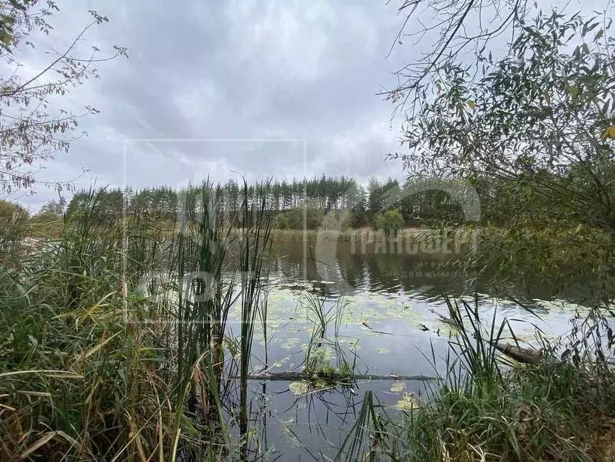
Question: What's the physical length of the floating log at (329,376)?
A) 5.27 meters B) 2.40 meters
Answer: B)

